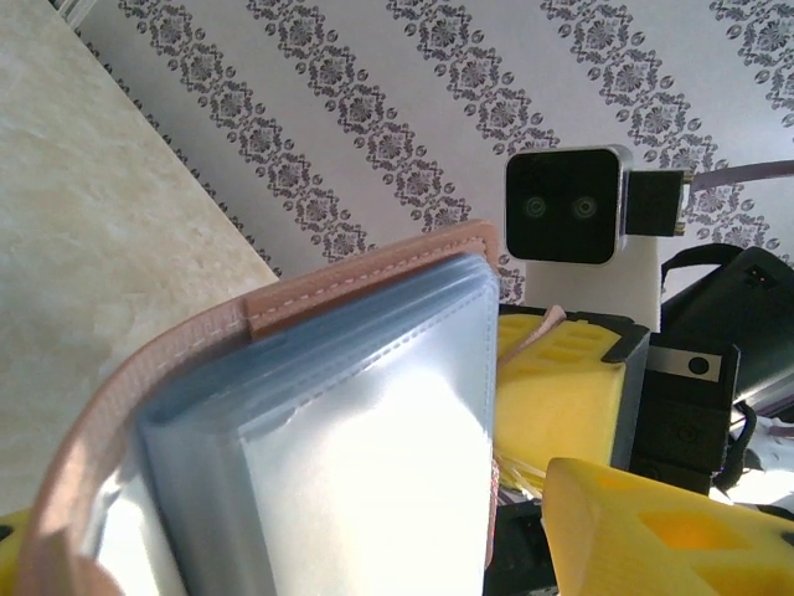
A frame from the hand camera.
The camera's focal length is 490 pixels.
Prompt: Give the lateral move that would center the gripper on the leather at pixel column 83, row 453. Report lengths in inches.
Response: Looks like 1.4 inches left.

